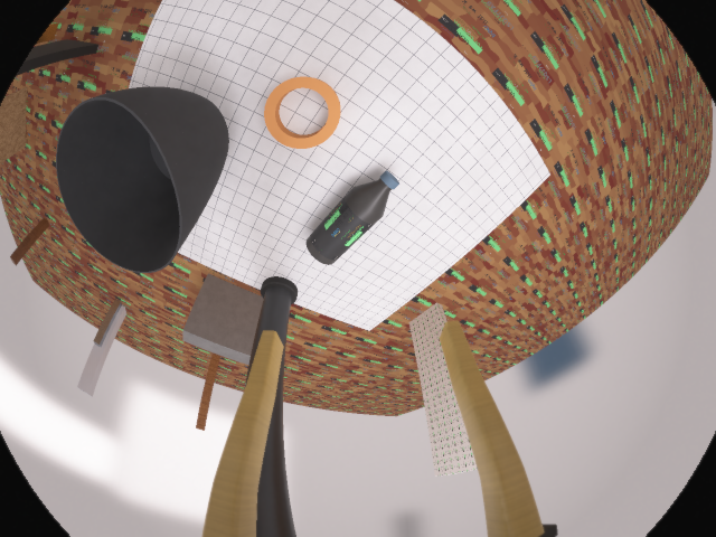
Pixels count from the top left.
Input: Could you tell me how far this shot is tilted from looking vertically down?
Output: 44 degrees
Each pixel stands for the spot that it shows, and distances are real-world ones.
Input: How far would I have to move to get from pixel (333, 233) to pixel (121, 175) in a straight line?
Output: 39.2 centimetres
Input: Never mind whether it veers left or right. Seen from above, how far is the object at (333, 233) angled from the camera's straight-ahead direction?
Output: 44 degrees
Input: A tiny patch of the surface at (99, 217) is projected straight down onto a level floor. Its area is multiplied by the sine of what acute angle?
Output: 3 degrees
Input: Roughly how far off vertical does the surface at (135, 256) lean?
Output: 1 degree
